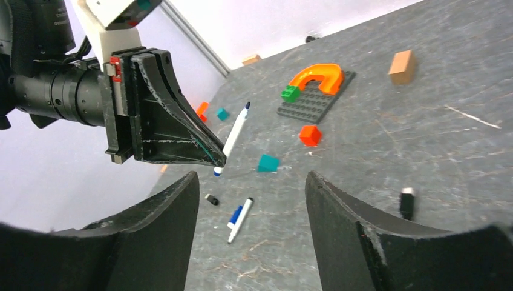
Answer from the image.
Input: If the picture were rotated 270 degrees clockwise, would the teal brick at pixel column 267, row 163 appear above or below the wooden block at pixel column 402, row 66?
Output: below
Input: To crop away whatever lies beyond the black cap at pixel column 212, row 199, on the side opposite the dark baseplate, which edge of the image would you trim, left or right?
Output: left
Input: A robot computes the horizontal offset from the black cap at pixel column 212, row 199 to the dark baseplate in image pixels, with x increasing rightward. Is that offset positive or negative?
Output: positive
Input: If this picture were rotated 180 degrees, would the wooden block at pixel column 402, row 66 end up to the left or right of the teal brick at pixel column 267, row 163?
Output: left
